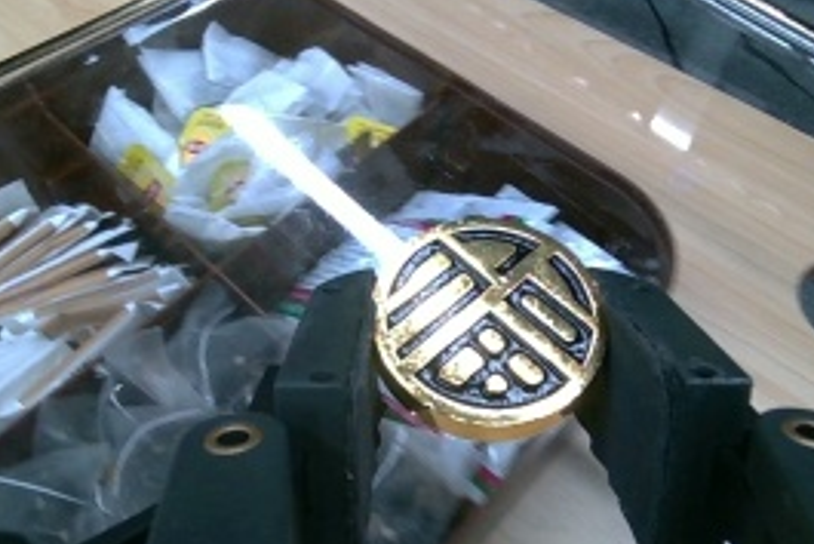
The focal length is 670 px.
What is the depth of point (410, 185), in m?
0.307
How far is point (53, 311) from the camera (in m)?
0.229
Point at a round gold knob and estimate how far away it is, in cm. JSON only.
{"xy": [489, 336], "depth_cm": 9.3}
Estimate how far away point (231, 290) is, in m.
0.237
